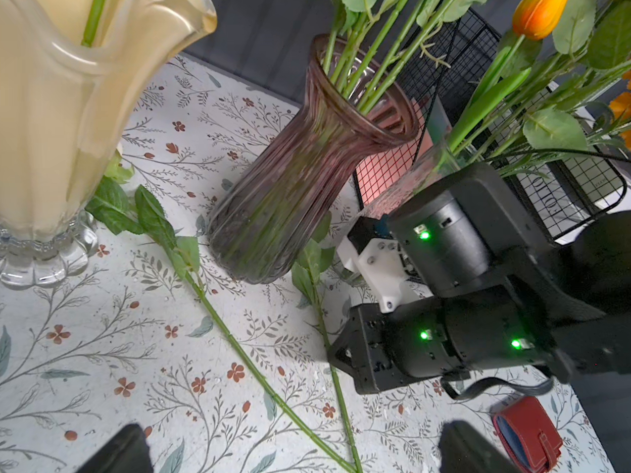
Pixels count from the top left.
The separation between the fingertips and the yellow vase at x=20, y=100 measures 15.7cm.
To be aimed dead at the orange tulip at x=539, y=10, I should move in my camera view up.
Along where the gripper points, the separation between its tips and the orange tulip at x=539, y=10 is 27.2cm.
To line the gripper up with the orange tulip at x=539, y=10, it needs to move 20.6cm to the right.
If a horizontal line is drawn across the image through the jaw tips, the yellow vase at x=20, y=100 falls above it.
